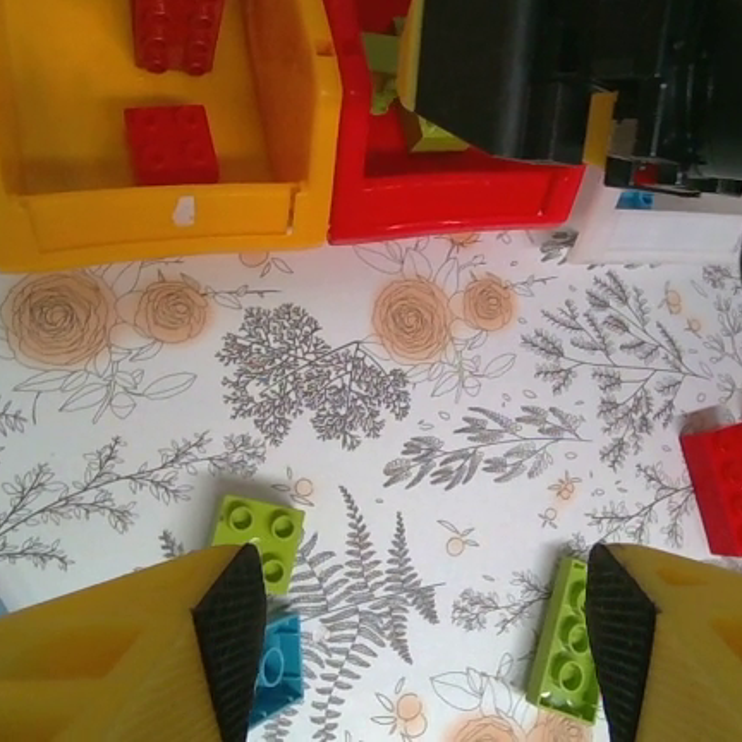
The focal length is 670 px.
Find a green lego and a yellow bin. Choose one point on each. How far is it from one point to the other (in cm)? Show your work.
Green lego: pixel (248, 519), depth ≈ 24.8 cm
Yellow bin: pixel (38, 76), depth ≈ 27.0 cm
Offset in the image plane ≈ 19.7 cm
Depth offset = 27.0 - 24.8 = 2.2 cm
Straight-line distance = √(offset in the image plane² + depth offset²) = √(19.7² + 2.2²) = 19.8 cm
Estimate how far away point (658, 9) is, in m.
0.152
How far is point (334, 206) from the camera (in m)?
0.265
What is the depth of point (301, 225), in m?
0.263
